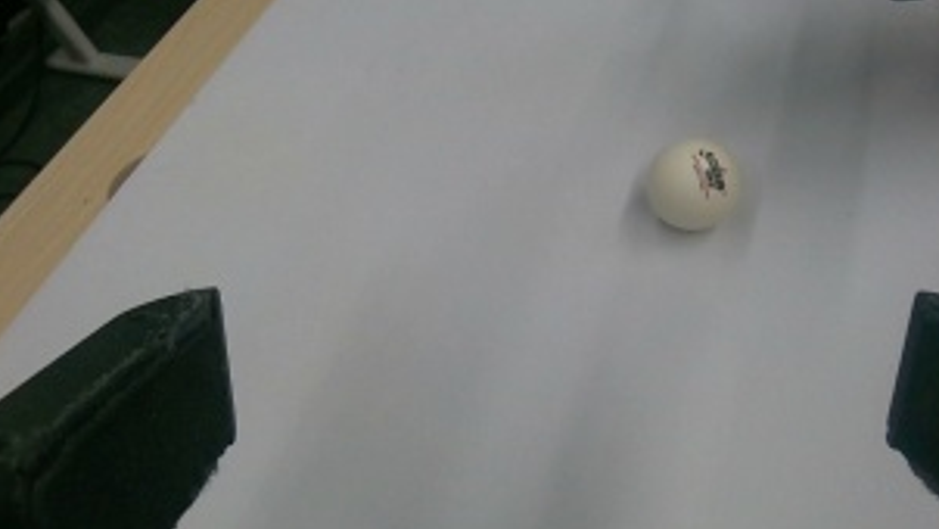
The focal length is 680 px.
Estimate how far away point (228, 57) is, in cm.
44.2
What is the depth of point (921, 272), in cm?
27.8
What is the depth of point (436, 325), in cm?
29.9
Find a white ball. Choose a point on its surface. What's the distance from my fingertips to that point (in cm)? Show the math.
Where the fingertips would meet: at (562, 306), depth ~ 11.2 cm
White ball: at (688, 182), depth ~ 27.7 cm
Ahead = object depth - fingertip depth = 27.7 - 11.2 = 16.5 cm
Right of the fingertips ~ 6.8 cm
Down from the fingertips ~ -4.1 cm
Straight-line distance = sqrt(ahead**2 + right**2 + down**2) = sqrt(16.5**2 + 6.8**2 + (-4.1)**2) = 18.3 cm
